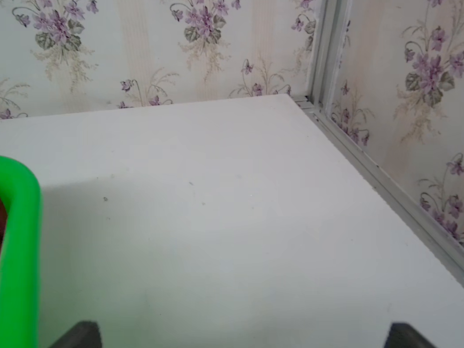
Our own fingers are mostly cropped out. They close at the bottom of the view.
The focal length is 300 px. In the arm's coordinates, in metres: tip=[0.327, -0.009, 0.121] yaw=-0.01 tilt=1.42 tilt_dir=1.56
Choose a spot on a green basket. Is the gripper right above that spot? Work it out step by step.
Green basket: pixel (13, 339)
Spot straight below the gripper: below the image
Gap right in the image: about -0.088 m
Gap up in the image: about 0.010 m
Image right, in the arm's axes = (cos(yaw), sin(yaw)) = (cos(-0.01), sin(-0.01)) = (1.000, -0.010)
Image up, in the arm's axes = (-sin(yaw), cos(yaw)) = (0.010, 1.000)
Move = gap right * image right + gap up * image up = -0.088 * (1.000, -0.010) + 0.010 * (0.010, 1.000) = (-0.088, 0.011) m
Goal = tip + move = (0.327, -0.009) + (-0.088, 0.011) = (0.239, 0.002) m
Length of the move = sqrt((-0.088)^2 + 0.011^2) = 0.089 m
Lined up (within 0.02 m)? 0.089 >= 0.02, so no
